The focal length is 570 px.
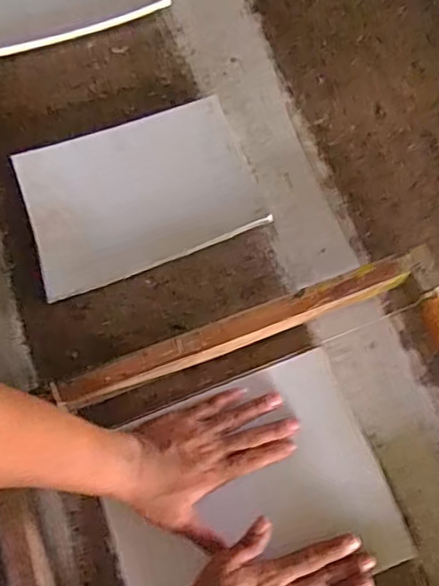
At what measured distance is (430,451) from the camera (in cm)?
58.2

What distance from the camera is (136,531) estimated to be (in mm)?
588

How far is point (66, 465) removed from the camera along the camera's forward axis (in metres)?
0.485

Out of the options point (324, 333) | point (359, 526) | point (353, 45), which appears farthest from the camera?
point (353, 45)

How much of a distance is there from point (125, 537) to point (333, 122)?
0.546 meters

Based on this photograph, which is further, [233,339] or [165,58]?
[165,58]

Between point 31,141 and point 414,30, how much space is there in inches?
21.07

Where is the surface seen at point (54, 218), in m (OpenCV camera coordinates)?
(-0.191, -0.090, 0.715)

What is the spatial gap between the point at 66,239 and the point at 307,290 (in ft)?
0.980

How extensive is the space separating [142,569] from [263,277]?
332mm

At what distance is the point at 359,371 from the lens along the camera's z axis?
2.034 feet

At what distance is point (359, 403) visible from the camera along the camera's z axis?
1.997 ft

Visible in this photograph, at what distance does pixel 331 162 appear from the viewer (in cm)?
71.0

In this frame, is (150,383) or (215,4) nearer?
(150,383)

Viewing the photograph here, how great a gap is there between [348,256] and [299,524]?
11.99 inches

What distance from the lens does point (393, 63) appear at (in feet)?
2.453

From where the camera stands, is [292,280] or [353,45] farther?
[353,45]

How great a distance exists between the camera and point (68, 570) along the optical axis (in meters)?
0.570

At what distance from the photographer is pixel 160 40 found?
0.787 m

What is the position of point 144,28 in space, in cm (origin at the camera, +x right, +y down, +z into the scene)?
(-9.7, -36.5, 80.3)

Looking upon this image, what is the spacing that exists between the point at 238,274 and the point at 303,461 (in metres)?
0.227

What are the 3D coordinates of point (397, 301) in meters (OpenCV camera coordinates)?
(0.208, 0.010, 0.632)

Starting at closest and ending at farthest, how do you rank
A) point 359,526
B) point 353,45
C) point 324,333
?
point 359,526 → point 324,333 → point 353,45
